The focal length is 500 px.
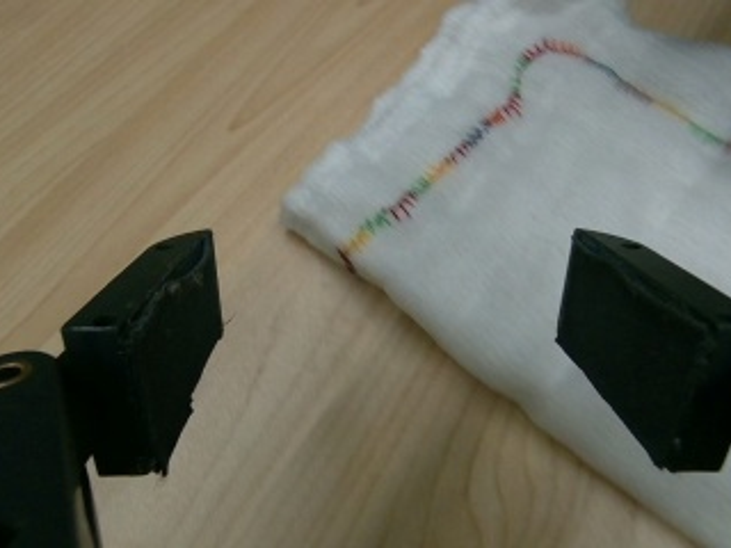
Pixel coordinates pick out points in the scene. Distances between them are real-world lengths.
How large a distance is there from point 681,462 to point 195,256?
0.273 ft

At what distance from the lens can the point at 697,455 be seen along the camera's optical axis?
0.065 meters

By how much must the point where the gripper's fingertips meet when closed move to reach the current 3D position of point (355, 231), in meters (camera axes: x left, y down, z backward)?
(0.006, -0.008, -0.037)

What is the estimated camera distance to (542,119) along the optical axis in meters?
0.160

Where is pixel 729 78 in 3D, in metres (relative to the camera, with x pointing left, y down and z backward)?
(-0.117, -0.063, -0.160)

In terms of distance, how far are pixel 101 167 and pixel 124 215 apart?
1.02 inches

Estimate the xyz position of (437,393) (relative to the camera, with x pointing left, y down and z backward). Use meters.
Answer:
(-0.019, 0.032, -0.134)

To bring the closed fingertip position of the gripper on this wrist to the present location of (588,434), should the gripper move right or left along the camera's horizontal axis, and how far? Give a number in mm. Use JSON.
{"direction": "right", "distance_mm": 51}

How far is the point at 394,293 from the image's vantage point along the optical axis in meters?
0.141

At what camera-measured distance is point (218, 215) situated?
0.166 metres

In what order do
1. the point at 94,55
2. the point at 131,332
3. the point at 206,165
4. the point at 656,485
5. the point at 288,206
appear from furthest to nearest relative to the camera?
1. the point at 94,55
2. the point at 206,165
3. the point at 288,206
4. the point at 656,485
5. the point at 131,332

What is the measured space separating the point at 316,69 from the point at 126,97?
0.077m

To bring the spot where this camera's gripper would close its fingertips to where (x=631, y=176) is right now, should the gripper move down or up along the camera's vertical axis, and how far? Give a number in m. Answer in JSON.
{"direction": "up", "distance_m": 0.024}

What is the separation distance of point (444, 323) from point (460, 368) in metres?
0.013

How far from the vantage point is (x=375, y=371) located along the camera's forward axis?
139mm

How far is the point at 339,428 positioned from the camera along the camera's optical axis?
13.3 cm

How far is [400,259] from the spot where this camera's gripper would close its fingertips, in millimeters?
34

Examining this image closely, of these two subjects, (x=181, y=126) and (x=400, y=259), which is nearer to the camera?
(x=400, y=259)

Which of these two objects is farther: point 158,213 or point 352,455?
point 158,213

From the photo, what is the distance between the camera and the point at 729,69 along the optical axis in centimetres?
15.9

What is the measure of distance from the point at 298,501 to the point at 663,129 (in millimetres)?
152

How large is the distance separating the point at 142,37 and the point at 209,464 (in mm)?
179

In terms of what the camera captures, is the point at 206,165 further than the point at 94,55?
No

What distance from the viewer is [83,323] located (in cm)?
6.8

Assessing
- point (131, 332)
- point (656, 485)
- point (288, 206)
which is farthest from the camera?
point (288, 206)

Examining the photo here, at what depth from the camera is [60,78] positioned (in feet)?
0.673

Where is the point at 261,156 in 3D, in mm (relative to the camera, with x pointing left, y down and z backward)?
(37, -42, -175)
